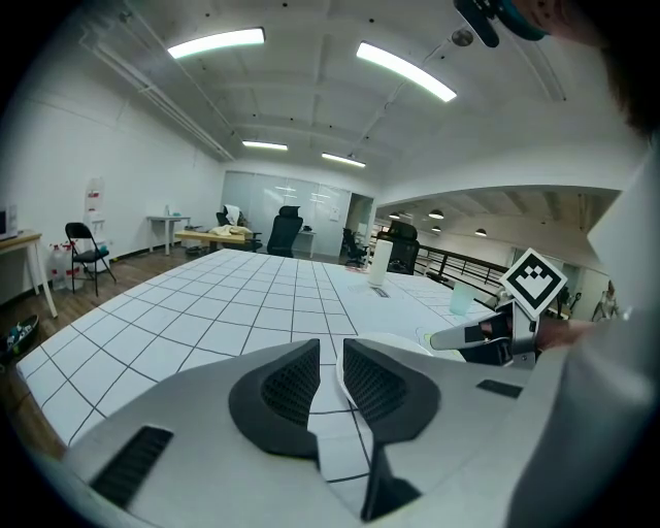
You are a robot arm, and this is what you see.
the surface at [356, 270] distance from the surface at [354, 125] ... 4.50 metres
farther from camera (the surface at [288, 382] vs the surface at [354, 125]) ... the surface at [354, 125]
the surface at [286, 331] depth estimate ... 0.25 metres
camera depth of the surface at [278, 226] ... 2.03 metres
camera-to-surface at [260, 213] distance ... 4.76 metres
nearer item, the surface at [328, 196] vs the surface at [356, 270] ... the surface at [356, 270]
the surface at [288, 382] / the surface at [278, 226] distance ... 2.16 metres
